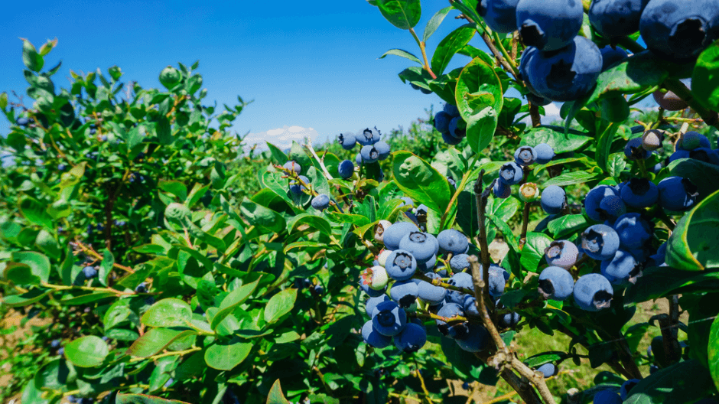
What's the as-the-crow-flies distance from the green leaf at [629, 76] to the ripe blue blueberry at [565, 69] (cm)?
1.3 cm

please estimate depth for the green leaf at [629, 76]
A) 9.3 cm B) 6.2 cm C) 4.2 cm
A) 9.3 cm

How far is the ripe blue blueberry at [565, 69] from me, looking through this camera?
A) 4.1 cm B) 9.6 cm C) 6.3 cm D) 2.7 cm
B) 9.6 cm

Estimate the camera's range to the surface at [538, 73].
A) 6.0 cm B) 10.1 cm
B) 10.1 cm

